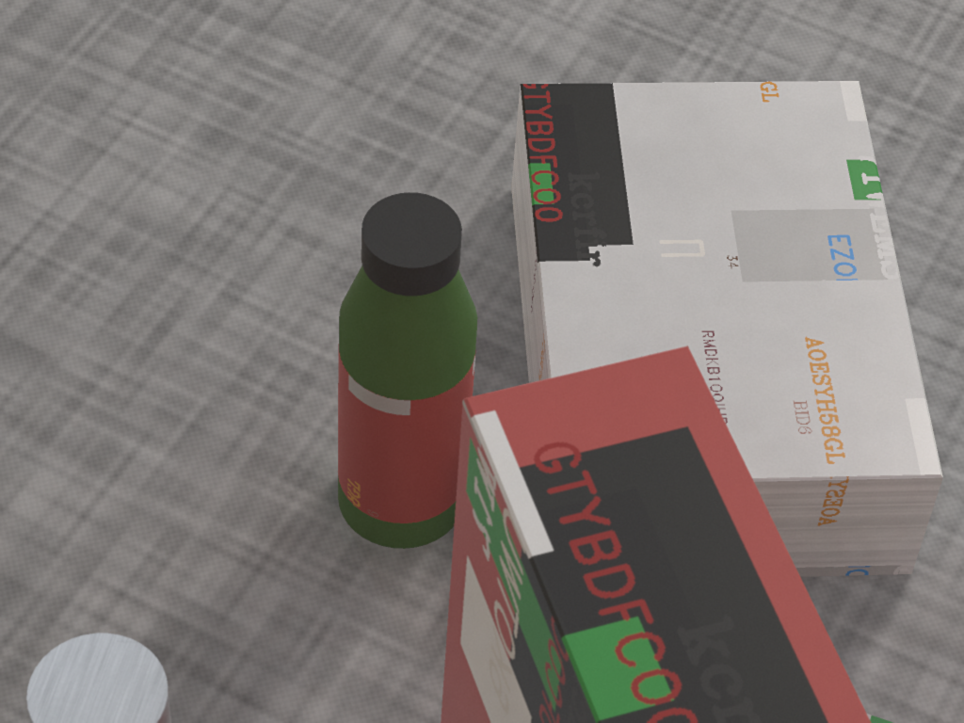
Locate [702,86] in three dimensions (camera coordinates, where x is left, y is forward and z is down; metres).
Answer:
(-0.079, 0.909, -0.099)

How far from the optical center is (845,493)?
0.810 meters

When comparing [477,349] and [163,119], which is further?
[163,119]

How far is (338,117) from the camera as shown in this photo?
0.969 m

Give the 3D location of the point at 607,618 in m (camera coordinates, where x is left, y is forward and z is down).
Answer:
(-0.029, 0.581, 0.059)

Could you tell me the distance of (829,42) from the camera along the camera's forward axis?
1008mm

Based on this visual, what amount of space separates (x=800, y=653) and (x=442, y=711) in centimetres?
18.2

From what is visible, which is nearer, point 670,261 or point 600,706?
point 600,706

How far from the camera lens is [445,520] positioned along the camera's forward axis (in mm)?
844

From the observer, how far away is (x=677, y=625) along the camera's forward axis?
581 millimetres

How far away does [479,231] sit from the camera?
0.937 m

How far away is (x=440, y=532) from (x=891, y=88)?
11.06 inches

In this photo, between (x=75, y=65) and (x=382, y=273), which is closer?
(x=382, y=273)

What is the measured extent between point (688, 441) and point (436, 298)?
0.539 feet

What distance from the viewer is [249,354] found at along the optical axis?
0.895 meters

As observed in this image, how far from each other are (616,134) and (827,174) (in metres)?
0.076

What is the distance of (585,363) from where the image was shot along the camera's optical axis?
2.713ft

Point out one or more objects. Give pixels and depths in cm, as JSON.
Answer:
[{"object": "box", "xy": [741, 281], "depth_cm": 85.2}]
